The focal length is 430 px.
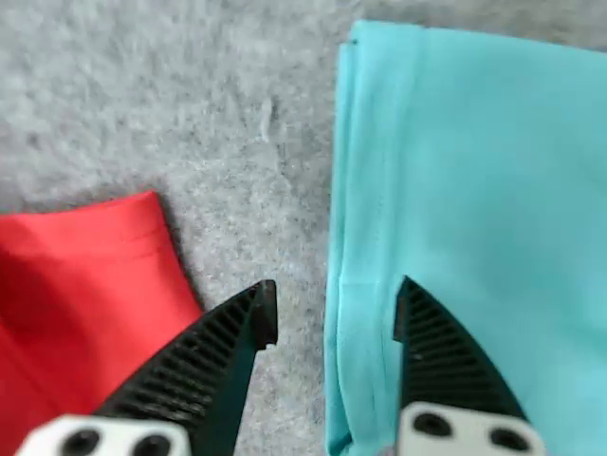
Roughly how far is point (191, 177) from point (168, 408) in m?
0.079

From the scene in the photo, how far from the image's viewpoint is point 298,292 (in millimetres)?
157

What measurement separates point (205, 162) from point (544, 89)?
0.345ft

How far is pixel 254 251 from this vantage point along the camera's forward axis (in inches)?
5.98

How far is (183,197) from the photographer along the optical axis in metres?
0.144

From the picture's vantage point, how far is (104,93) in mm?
134

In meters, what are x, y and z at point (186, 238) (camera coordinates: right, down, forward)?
(-0.037, 0.006, 0.149)

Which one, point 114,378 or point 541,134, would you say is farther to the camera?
point 114,378

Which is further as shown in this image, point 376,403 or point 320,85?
point 376,403

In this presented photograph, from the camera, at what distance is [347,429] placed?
162 millimetres

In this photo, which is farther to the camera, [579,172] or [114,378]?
[114,378]

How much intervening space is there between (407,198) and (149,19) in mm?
95

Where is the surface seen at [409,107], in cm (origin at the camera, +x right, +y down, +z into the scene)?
(3.4, -3.4, 12.7)

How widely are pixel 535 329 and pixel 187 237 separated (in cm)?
12.4

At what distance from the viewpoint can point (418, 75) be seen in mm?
124

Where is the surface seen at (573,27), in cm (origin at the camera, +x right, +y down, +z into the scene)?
(8.4, -5.9, 12.9)

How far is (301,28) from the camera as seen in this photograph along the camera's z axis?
0.129m

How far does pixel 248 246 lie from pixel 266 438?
0.086 metres

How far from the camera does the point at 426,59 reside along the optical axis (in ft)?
0.402

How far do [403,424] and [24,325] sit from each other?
0.447ft

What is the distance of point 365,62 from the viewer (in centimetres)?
12.4
